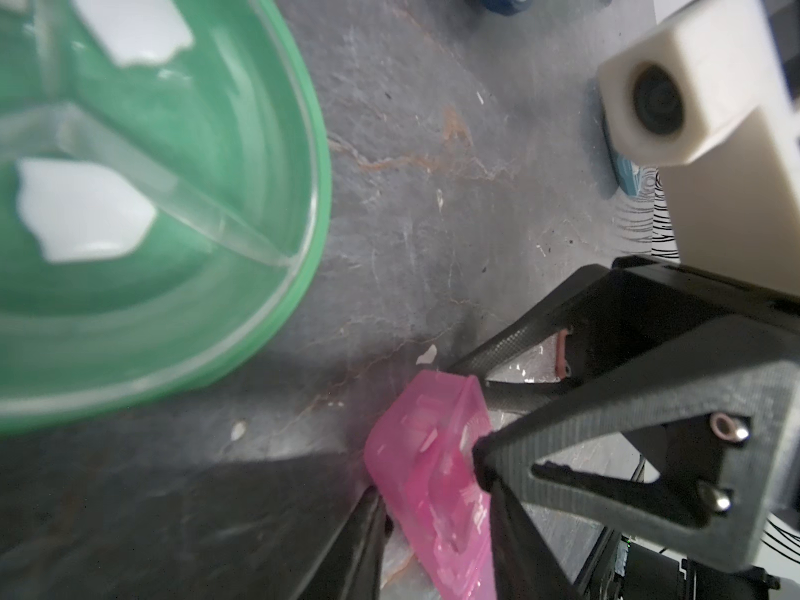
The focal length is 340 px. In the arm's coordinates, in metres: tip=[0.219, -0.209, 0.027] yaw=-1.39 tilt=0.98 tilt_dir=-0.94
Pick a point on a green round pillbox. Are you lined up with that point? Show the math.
Green round pillbox: at (115, 207)
Going straight down, the gripper lands at: (436, 492)
Error right in the picture ≈ -0.060 m
Error up in the picture ≈ 0.068 m
Picture right, in the arm's axes = (cos(yaw), sin(yaw)) = (cos(-1.39), sin(-1.39)) = (0.180, -0.984)
Picture up, in the arm's axes = (-sin(yaw), cos(yaw)) = (0.984, 0.180)
Move = error right × picture right + error up × picture up = -0.060 × (0.180, -0.984) + 0.068 × (0.984, 0.180) = (0.056, 0.071) m
Goal = tip + move = (0.219, -0.209) + (0.056, 0.071) = (0.275, -0.138) m
Length of the move = √(0.056² + 0.071²) = 0.090 m
Lined up (within 0.02 m)? 0.090 ≥ 0.02, so no
